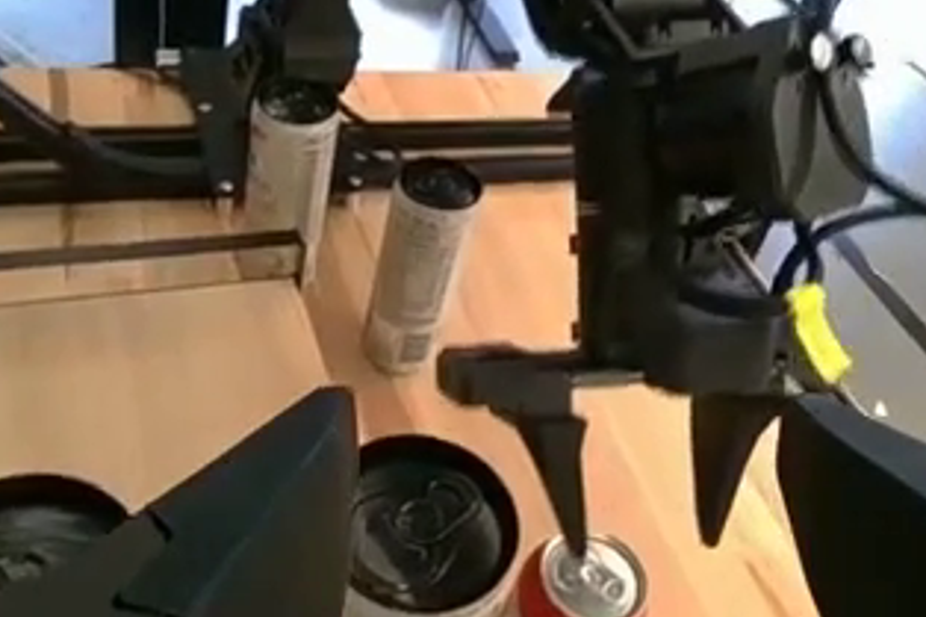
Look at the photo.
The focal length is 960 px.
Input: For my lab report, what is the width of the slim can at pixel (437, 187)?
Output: About 2.1 inches across.
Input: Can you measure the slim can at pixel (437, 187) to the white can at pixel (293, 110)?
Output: Looks like 4.5 inches.
